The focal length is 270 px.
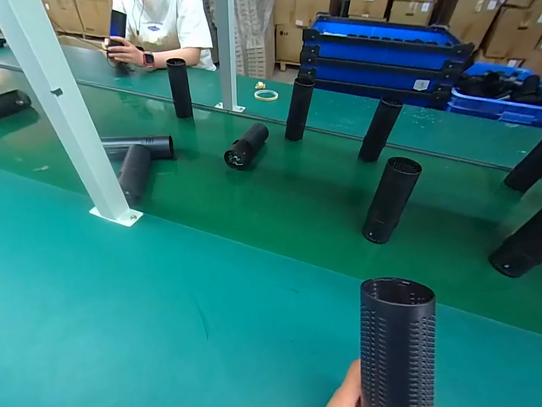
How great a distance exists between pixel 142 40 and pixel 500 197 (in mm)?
1515

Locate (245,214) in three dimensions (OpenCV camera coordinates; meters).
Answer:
(-0.067, 0.029, 0.702)

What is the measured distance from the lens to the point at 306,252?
719 millimetres

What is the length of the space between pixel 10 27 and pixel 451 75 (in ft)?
3.94

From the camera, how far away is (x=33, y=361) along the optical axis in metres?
0.35

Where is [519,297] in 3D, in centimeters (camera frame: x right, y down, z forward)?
(66.4, 25.1, 71.5)

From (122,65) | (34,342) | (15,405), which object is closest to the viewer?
(15,405)

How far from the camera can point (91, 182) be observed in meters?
0.46

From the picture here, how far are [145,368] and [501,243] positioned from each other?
613mm

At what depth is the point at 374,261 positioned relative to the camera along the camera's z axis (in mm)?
603

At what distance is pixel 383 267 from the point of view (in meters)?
0.62

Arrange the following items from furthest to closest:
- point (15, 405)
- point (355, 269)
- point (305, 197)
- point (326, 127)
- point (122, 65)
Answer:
point (122, 65) > point (326, 127) > point (305, 197) > point (355, 269) > point (15, 405)

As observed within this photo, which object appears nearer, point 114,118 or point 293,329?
point 293,329

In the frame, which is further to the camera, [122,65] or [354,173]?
[122,65]

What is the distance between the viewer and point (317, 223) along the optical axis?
0.70 m

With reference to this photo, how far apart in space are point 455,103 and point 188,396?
121.4 centimetres

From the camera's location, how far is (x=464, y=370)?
429mm

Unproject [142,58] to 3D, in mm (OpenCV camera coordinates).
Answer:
(-524, -589, 1089)

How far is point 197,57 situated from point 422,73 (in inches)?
36.90

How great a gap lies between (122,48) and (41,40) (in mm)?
861

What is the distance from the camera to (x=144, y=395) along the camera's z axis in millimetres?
333

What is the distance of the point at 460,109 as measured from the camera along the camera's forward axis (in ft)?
3.25

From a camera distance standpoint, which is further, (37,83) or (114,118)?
(114,118)
